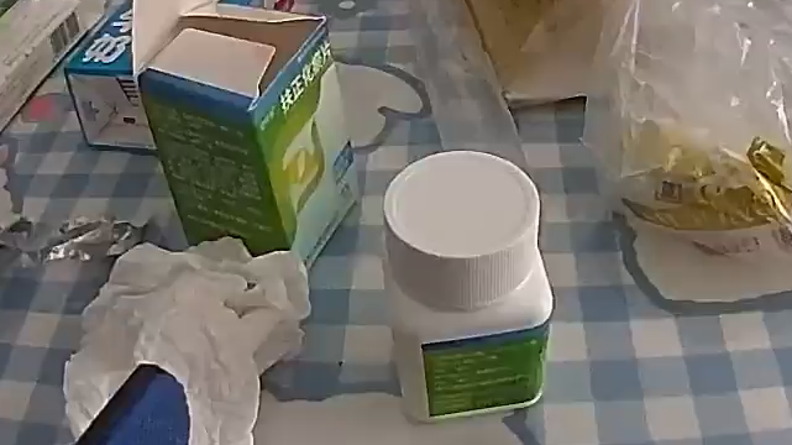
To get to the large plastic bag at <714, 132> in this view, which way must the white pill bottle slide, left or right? right
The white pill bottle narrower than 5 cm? Yes.
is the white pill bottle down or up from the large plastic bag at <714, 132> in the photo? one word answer down
